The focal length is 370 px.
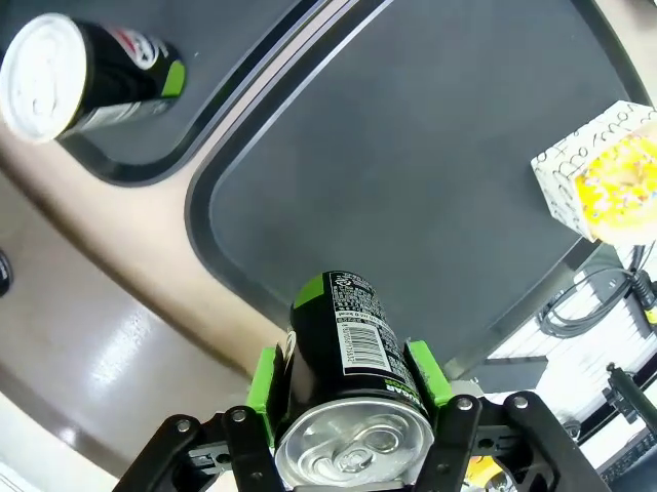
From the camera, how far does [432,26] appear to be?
0.651ft

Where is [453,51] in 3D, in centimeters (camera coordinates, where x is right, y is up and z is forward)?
(7.7, 13.9, 20.6)

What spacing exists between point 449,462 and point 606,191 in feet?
0.677

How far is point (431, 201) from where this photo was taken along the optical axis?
25.1 cm

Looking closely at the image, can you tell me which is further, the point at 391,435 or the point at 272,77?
the point at 272,77

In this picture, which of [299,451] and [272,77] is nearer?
[299,451]

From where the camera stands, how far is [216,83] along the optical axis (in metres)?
0.209

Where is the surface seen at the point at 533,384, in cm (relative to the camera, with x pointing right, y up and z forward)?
(32.5, -19.8, 53.0)

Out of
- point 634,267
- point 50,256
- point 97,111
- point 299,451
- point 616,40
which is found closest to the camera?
point 299,451

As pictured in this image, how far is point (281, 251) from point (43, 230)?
20.6 centimetres

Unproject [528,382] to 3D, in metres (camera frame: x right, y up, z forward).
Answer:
(0.312, -0.192, 0.527)

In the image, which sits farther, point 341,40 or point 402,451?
point 341,40

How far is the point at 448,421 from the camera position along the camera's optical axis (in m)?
0.089

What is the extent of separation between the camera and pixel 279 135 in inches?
8.91

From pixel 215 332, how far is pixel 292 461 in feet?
0.683

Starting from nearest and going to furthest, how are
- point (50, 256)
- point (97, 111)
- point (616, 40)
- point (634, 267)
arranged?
point (97, 111), point (616, 40), point (50, 256), point (634, 267)

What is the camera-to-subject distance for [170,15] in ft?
0.608

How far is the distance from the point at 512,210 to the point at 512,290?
0.071 metres

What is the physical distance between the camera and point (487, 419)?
9.3cm

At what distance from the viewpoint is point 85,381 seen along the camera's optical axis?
12.22 inches

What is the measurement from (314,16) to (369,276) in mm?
184

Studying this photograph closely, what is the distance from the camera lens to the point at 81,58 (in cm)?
9.8

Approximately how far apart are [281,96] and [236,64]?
3.7cm
